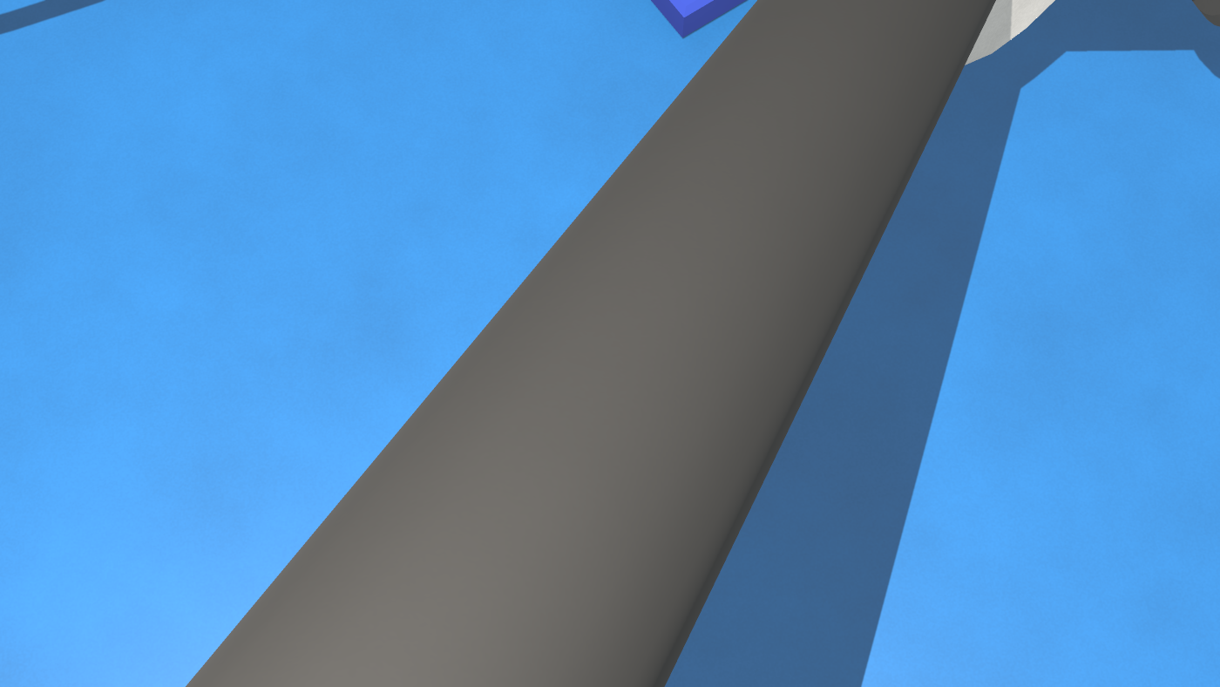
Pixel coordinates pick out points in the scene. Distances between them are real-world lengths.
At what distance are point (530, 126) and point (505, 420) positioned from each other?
1.171 feet

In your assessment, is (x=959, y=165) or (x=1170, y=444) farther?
(x=959, y=165)

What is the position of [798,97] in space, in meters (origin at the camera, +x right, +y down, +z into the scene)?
(0.030, -0.039, 0.291)

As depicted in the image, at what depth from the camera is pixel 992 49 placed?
1.545 ft

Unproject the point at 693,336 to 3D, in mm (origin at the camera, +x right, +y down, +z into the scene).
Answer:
(10, -1, 228)

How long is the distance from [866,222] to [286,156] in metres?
0.297

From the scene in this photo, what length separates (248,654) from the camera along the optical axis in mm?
171

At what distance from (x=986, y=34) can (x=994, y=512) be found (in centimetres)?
13.3

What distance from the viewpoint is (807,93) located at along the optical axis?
29.3cm

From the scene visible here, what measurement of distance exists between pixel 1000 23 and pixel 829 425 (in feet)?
0.403

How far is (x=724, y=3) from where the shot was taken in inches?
22.11

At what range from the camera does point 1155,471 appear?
51.0cm

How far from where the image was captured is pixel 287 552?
1.633 ft

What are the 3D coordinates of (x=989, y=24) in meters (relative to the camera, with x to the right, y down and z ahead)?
(0.095, -0.079, 0.455)

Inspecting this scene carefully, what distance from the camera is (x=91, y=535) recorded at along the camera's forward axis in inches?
19.64

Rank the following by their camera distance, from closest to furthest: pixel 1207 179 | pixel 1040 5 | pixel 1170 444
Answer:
pixel 1040 5 → pixel 1170 444 → pixel 1207 179

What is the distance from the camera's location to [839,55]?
30.9 cm

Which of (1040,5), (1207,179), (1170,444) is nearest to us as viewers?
(1040,5)

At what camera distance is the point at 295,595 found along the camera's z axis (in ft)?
0.586

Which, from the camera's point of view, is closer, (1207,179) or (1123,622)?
(1123,622)

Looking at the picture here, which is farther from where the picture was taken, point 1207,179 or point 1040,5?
point 1207,179

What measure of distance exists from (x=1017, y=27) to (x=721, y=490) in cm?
28.7
